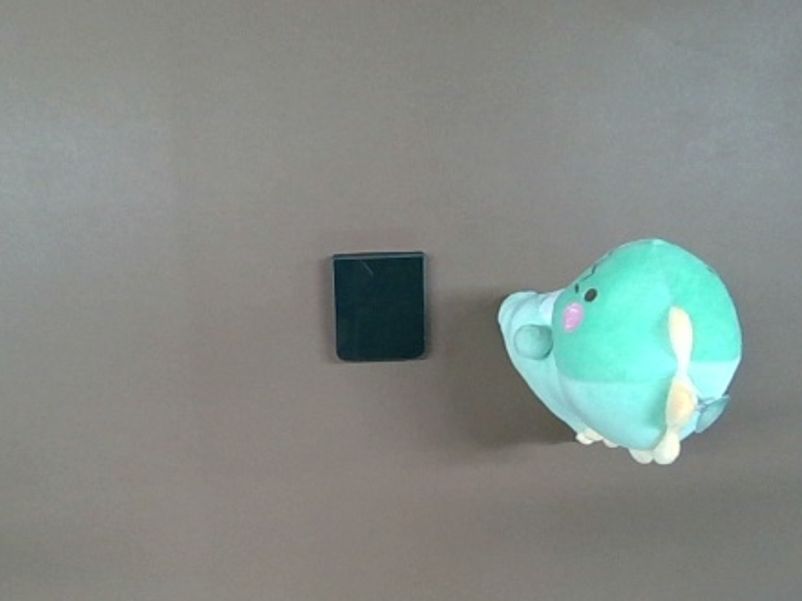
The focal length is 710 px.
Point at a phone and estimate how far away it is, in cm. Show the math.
Location: (379, 307)
Edge pixels: (378, 252), (382, 360)
Size in pixels = sqrt((382 - 378)^2 + (360 - 252)^2) = 108 px
Real size ≈ 8.6 cm
Distance from the camera = focal length * real size / size in pixels = 710 * 8.6 / 108 = 56.5 cm
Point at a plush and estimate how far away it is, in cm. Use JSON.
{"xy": [629, 346], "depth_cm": 39.6}
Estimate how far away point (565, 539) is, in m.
0.603
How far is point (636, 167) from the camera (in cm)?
54.4
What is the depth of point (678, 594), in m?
0.609
